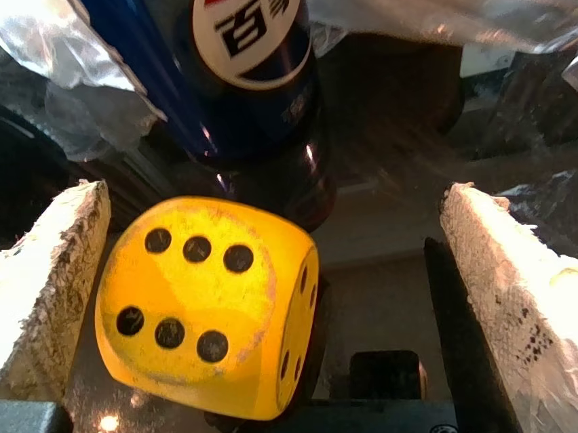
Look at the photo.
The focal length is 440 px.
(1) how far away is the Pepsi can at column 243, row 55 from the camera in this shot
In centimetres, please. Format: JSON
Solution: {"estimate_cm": 13.5}
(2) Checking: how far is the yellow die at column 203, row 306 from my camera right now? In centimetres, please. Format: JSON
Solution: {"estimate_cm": 9.5}
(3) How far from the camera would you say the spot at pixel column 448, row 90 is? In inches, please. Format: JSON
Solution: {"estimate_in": 6.7}
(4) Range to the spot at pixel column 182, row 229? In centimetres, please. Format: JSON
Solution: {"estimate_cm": 10.3}
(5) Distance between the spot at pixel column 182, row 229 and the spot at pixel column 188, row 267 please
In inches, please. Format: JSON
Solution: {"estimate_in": 0.4}
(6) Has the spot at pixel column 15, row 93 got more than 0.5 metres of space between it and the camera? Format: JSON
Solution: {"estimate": false}
